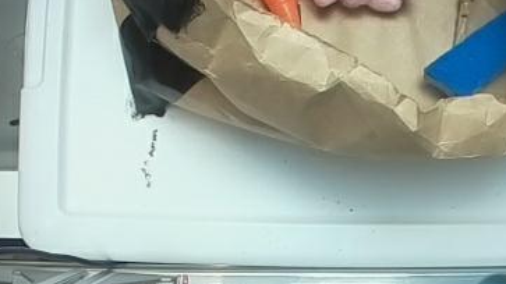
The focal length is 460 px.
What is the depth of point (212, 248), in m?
0.284
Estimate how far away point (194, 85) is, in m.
0.227
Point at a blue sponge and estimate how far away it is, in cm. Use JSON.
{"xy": [464, 68], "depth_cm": 26.3}
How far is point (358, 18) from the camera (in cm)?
29.1
